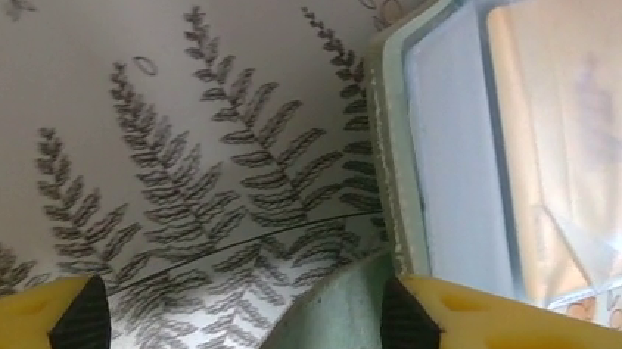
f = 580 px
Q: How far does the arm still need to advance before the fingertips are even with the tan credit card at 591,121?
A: Around 6.8 centimeters forward.
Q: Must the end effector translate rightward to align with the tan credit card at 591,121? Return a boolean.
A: True
